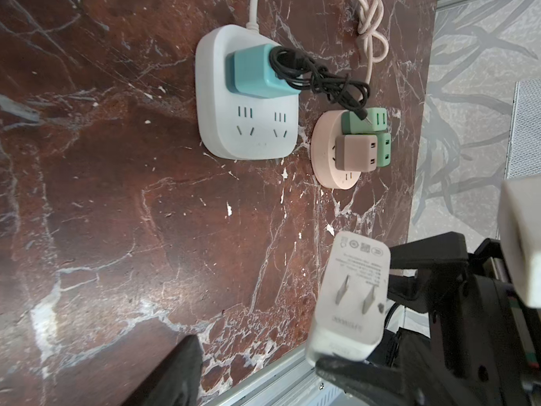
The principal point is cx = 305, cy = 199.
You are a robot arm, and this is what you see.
Input: Starting at the gripper's fingertips, how far do you go along each camera axis (x forward, y right, z up) to get to the round pink socket? Answer in meters as x, y, z.
Output: (0.235, 0.026, 0.106)
Input: where's the teal adapter relative to the fingertips? xyz in meters, axes x forward, y right, z up
Output: (0.083, -0.029, 0.132)
Input: I need the 3D location of the plug in the camera's coordinate frame (x forward, y right, z up). What is it in meters?
Output: (0.126, 0.022, -0.043)
